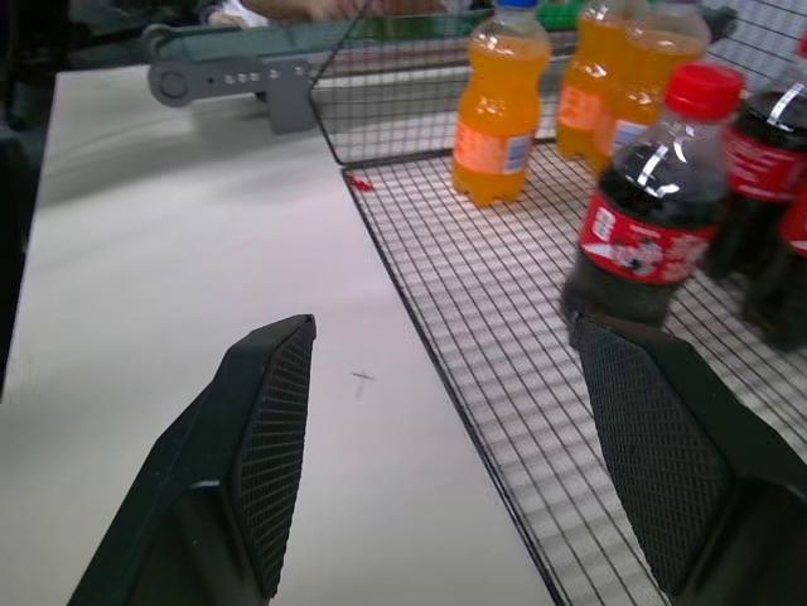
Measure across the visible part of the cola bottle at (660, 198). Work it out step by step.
True size ≈ 5.6 cm
Endpoints: (601, 176), (718, 220)
Apparent size = √((718 - 601)² + (220 - 176)²) = 125 px
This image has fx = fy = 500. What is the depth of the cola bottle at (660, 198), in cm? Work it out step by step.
Distance from the camera = focal length × true size / apparent size = 500 × 5.6 / 125 = 22.4 cm
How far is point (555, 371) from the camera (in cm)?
28.9
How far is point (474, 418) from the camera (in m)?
0.263
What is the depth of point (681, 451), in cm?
6.6
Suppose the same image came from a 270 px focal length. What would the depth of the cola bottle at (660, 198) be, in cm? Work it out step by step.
Distance from the camera = focal length × true size / apparent size = 270 × 5.6 / 125 = 12.1 cm
